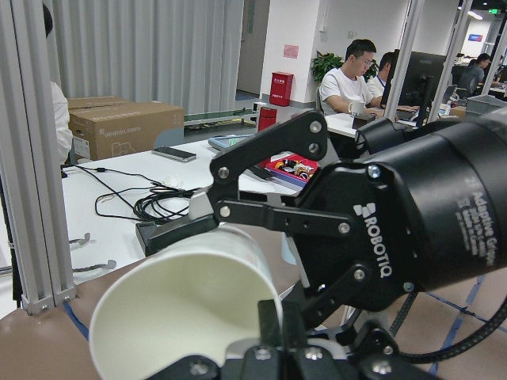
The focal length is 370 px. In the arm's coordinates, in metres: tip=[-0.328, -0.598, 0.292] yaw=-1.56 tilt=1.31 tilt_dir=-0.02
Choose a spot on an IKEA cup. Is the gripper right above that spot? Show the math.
IKEA cup: pixel (187, 302)
Going straight down, the gripper lands: below the picture
Error right in the picture ≈ -0.049 m
Error up in the picture ≈ 0.043 m
Picture right, in the arm's axes = (cos(yaw), sin(yaw)) = (cos(-1.56), sin(-1.56)) = (0.011, -1.000)
Picture up, in the arm's axes = (-sin(yaw), cos(yaw)) = (1.000, 0.011)
Move = error right · picture right + error up · picture up = -0.049 · (0.011, -1.000) + 0.043 · (1.000, 0.011) = (0.042, 0.049) m
Goal = tip + move = (-0.328, -0.598) + (0.042, 0.049) = (-0.286, -0.549) m
Distance to move = √(0.042² + 0.049²) = 0.065 m
Lined up (within 0.02 m)? 0.065 ≥ 0.02, so no
